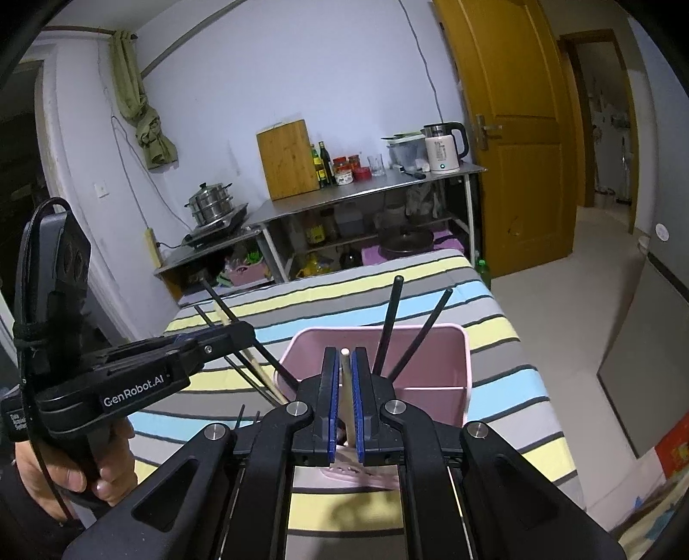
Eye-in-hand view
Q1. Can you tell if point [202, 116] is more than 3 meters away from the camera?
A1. no

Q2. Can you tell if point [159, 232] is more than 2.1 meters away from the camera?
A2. no

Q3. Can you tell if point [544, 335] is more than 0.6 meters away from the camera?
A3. yes

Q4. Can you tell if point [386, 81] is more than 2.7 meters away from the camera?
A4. no

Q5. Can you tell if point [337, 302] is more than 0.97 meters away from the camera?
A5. no

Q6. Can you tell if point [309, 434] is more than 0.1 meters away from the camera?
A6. no

